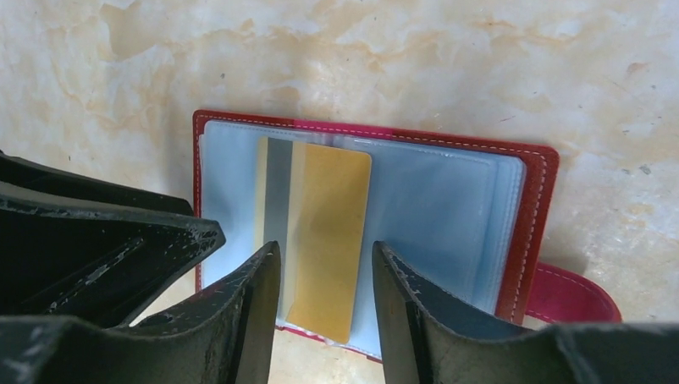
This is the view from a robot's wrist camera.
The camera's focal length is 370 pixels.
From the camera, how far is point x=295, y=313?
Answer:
0.172 metres or so.
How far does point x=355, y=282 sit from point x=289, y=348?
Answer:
roughly 0.063 metres
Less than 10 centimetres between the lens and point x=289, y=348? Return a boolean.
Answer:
False
